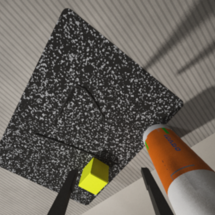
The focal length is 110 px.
### In your own frame, how far and which ways do you need to move to touch the bottle?
(A) left 0.08 m, up 0.02 m, forward 0.01 m
(B) left 0.08 m, down 0.02 m, forward 0.01 m
(C) right 0.08 m, down 0.02 m, forward 0.01 m
(D) right 0.08 m, up 0.02 m, forward 0.01 m
(C) right 0.08 m, down 0.02 m, forward 0.01 m

### Which way is the cube, left or right of the gripper jaws?
(A) left
(B) right
(A) left

### What vertical correction in the tool frame aligns the tool tip with the cube?
(A) down 0.10 m
(B) up 0.10 m
(A) down 0.10 m

